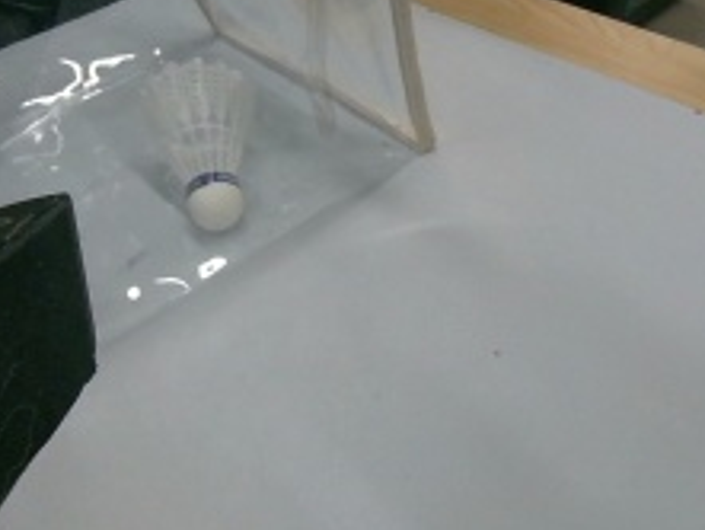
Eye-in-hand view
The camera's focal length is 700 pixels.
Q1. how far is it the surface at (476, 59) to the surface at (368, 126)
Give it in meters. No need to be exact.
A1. Approximately 0.10 meters.

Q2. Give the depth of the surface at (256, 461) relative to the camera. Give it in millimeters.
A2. Approximately 255 millimeters.

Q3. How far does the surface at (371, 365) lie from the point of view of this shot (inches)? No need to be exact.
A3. Approximately 11 inches.

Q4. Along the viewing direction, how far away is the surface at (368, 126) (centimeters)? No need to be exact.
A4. Approximately 39 centimeters.

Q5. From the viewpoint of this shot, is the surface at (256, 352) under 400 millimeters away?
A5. Yes.

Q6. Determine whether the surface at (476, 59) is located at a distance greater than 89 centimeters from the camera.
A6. No.

